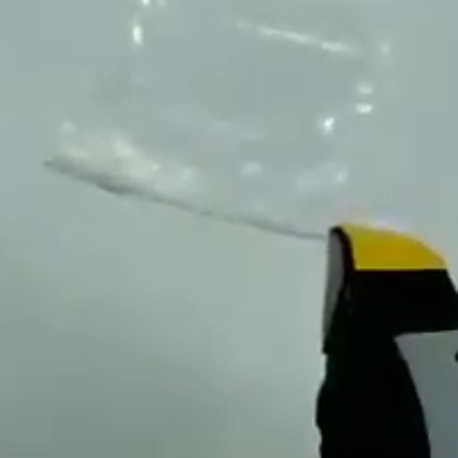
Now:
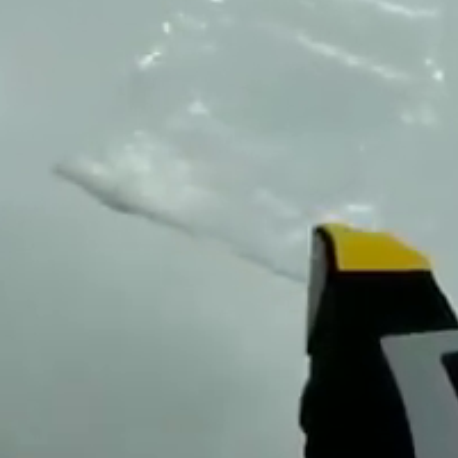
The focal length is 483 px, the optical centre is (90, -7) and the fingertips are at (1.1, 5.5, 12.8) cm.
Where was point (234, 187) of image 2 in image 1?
[216, 162]
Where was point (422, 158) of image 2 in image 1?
[390, 130]
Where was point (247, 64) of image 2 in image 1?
[211, 54]
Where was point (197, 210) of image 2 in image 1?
[184, 186]
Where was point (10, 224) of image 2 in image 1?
[6, 217]
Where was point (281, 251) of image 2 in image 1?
[271, 217]
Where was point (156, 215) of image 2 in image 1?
[145, 193]
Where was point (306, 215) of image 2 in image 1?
[291, 185]
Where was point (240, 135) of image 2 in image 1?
[214, 116]
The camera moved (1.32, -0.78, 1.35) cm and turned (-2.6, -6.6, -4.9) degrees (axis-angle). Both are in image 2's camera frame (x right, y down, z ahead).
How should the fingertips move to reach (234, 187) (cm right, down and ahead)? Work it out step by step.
Match in image 1: (216, 162)
Lens distortion: too large to triangulate
Depth by eye ≈ 18.7 cm
Right of the camera ≈ 6.1 cm
Down from the camera ≈ 8.2 cm
From the fingertips = (right, down, depth) - fingertips = (6.1, 8.2, 18.7) - (1.1, 5.5, 12.8) = (5.0, 2.7, 5.9) cm
Is that point where the fingertips would close? no
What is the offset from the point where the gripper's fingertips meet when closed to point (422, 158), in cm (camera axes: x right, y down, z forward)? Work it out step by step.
Match in image 1: (390, 130)
Lens distortion: too large to triangulate
Depth by eye ≈ 18.9 cm
Right of the camera ≈ 16.6 cm
Down from the camera ≈ 8.2 cm
From the fingertips = (right, down, depth) - fingertips = (16.6, 8.2, 18.9) - (1.1, 5.5, 12.8) = (15.5, 2.7, 6.1) cm
Is that point where the fingertips would close? no
